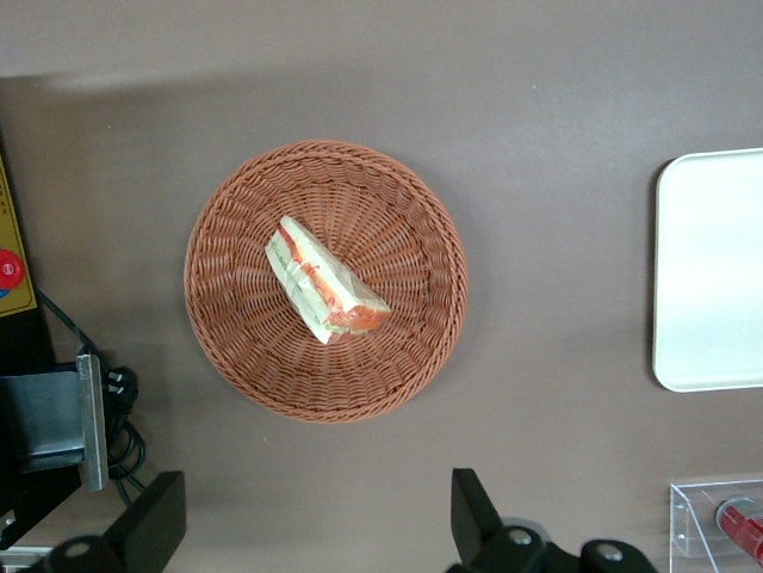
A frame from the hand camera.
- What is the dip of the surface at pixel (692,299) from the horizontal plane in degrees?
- 0°
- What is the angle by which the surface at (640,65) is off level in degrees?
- 0°
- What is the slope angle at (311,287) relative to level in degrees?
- 38°
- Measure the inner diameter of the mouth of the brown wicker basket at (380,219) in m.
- 0.27 m
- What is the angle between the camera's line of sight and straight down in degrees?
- 9°
